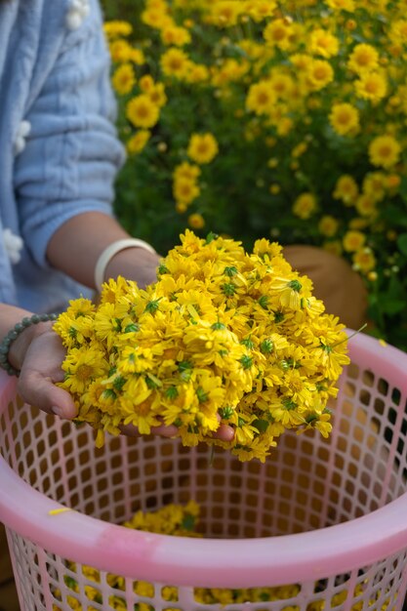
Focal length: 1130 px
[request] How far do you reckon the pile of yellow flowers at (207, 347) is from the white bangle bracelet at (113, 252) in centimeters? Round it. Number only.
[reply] 36
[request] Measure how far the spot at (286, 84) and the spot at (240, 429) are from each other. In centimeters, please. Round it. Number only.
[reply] 62
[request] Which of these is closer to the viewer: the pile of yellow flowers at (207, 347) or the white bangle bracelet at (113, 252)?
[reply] pile of yellow flowers
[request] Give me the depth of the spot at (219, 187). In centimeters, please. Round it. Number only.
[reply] 150
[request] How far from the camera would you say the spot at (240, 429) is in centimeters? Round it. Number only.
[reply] 83
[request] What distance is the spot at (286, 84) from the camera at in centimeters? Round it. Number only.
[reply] 134
